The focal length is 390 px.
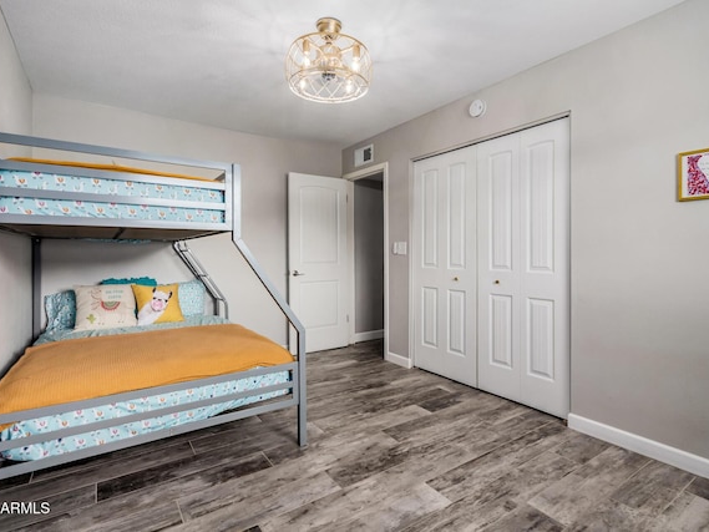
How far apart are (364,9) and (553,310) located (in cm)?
221

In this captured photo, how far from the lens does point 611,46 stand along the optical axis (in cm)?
228

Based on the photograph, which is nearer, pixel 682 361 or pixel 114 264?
pixel 682 361

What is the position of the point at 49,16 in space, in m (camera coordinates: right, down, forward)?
(-1.70, -1.39, 2.19)

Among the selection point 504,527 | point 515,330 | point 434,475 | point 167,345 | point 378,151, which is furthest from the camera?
point 378,151

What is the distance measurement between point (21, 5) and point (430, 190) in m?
2.97

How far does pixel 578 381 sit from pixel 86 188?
295 centimetres

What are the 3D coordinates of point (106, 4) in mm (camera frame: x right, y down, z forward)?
(-1309, -1384, 2079)

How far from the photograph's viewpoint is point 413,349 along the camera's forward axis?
12.6 feet

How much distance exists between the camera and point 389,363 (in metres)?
4.02

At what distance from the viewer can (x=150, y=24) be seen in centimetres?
225

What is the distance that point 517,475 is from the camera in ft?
6.43

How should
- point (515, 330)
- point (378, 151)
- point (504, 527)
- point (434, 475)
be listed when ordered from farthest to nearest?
point (378, 151), point (515, 330), point (434, 475), point (504, 527)

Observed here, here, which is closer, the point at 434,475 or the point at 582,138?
the point at 434,475

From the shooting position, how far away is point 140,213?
1889 millimetres

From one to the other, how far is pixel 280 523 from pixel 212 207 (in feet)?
5.02

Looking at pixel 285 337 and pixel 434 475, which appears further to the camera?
pixel 285 337

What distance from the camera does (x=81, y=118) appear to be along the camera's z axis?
3340 millimetres

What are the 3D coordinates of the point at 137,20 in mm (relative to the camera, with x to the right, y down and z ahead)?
(-1220, -1384, 2214)

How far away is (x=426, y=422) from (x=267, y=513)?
1238 mm

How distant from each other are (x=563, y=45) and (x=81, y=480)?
3652 mm

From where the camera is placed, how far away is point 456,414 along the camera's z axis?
2726 mm

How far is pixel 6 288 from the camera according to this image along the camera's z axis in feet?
7.44
